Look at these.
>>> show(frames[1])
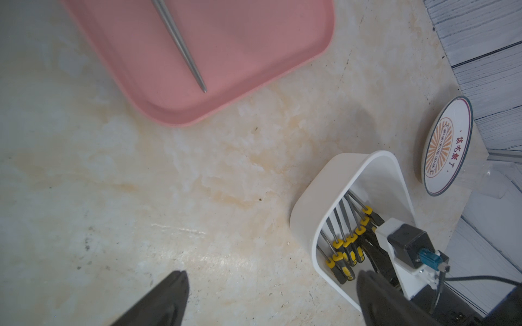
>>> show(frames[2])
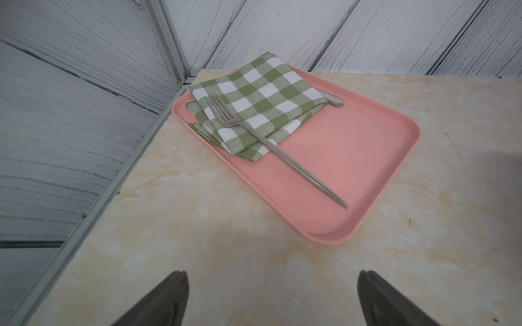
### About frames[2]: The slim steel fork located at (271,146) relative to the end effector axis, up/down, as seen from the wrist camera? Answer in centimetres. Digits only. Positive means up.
1.0

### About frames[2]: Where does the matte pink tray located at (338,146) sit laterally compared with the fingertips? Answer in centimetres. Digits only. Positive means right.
9.3

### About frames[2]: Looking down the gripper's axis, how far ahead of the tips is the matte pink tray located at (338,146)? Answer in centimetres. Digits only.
15.5

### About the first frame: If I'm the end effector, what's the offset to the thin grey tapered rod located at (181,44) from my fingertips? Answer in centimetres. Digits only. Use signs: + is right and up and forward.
(-6.8, 10.6, 11.2)

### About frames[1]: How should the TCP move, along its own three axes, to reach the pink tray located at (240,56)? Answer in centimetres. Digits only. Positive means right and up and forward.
(-2.3, 10.0, 13.9)

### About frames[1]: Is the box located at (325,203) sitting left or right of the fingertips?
right

